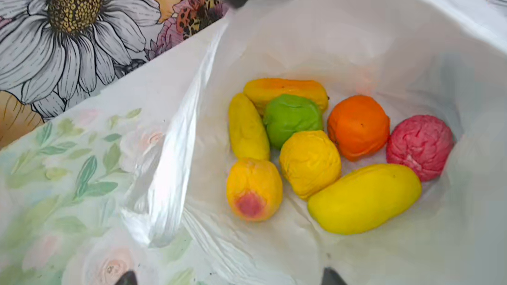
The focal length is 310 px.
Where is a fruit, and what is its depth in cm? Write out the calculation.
Location: (309, 161)
Opposite edges: (283, 177), (334, 145)
Size in pixels = √((334 - 283)² + (177 - 145)²) = 60 px
Actual size ≈ 6.6 cm
Distance from the camera = focal length × actual size / size in pixels = 310 × 6.6 / 60 = 34.1 cm
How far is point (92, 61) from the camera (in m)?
0.59
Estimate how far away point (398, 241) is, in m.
0.33
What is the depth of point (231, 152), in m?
0.43
